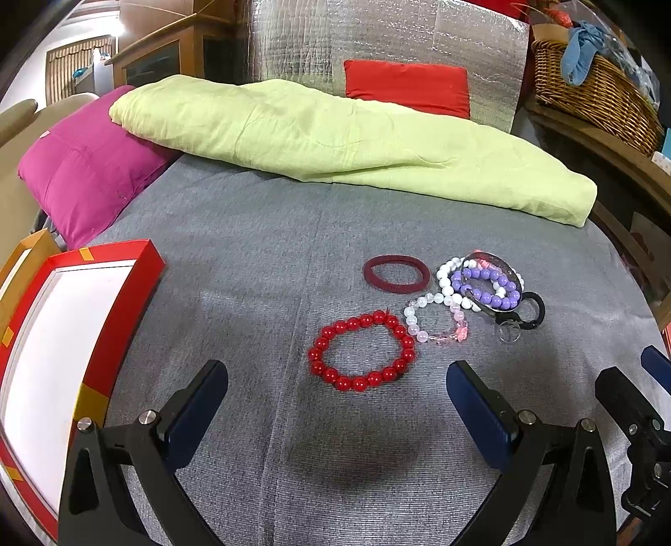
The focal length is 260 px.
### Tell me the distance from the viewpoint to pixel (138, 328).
It's 16.0 cm away.

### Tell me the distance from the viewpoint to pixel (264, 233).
It's 24.6 cm away.

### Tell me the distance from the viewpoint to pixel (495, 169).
It's 30.5 cm away.

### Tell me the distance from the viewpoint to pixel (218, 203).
It's 28.5 cm away.

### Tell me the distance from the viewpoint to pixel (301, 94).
It's 40.7 cm away.

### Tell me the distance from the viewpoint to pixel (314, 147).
It's 29.6 cm away.

